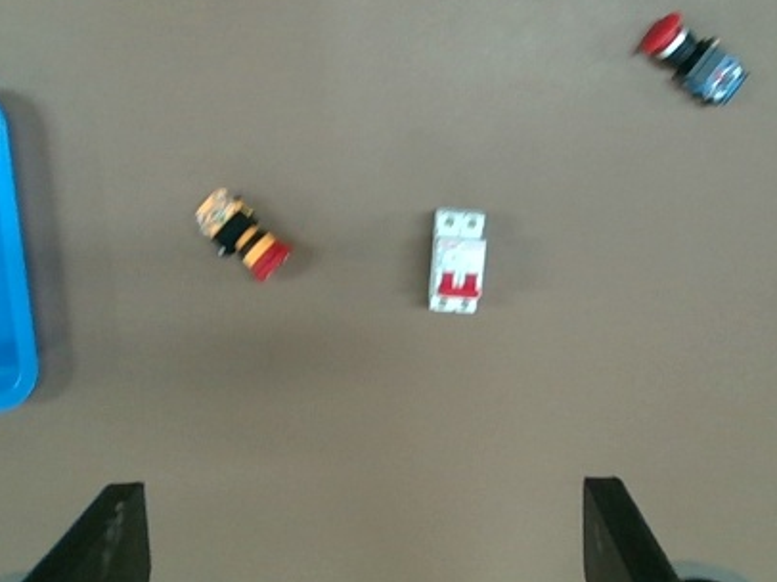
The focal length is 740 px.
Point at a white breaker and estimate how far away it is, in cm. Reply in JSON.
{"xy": [458, 257], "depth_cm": 55.6}
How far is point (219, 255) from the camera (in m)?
0.618
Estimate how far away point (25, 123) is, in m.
0.601
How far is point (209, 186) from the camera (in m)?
0.610
